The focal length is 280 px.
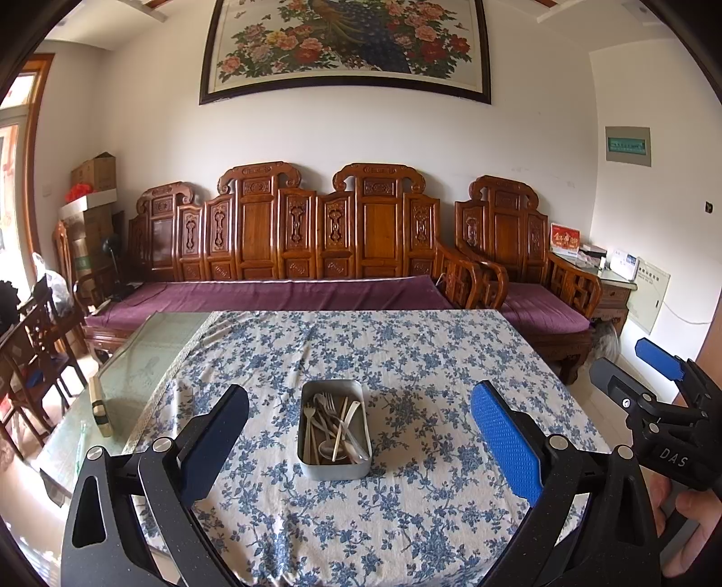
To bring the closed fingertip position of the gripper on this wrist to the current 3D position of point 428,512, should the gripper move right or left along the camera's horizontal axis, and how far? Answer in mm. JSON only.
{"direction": "right", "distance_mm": 109}

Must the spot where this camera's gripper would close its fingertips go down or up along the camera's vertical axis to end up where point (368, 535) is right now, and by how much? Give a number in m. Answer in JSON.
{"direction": "down", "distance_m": 0.305}

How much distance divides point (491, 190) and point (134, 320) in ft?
6.940

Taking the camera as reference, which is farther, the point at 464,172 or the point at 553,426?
the point at 464,172

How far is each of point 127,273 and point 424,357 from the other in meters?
1.925

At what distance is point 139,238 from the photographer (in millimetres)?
1436

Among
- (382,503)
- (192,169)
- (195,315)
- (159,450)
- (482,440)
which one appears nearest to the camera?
(159,450)

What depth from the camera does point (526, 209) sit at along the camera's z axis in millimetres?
1484

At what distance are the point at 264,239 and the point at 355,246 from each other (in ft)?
1.731

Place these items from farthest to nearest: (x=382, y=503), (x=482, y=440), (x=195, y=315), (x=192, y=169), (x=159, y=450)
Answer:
1. (x=192, y=169)
2. (x=195, y=315)
3. (x=482, y=440)
4. (x=382, y=503)
5. (x=159, y=450)

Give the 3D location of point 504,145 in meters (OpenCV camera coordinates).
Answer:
(0.911, -1.028, 1.368)

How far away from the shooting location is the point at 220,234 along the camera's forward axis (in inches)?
58.17

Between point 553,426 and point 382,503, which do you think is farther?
point 553,426

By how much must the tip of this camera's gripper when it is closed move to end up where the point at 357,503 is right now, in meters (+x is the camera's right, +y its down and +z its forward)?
(-0.004, 0.278, 0.233)

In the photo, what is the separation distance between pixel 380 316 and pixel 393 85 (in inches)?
52.79

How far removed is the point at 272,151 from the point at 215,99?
570 millimetres

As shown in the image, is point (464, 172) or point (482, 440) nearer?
point (482, 440)

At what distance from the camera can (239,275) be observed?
1532mm

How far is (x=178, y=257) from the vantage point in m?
1.488

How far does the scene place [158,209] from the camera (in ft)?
4.606

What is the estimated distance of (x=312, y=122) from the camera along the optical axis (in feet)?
4.325

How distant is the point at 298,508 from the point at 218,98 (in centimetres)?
196.2

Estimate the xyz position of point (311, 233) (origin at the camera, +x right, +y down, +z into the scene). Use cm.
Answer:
(-27.6, -41.5, 150.0)

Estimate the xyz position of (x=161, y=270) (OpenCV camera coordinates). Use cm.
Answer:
(-132.6, -24.5, 149.2)

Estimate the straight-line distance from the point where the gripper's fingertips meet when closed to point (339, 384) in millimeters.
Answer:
460

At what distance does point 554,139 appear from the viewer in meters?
1.313

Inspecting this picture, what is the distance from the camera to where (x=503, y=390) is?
0.595 meters
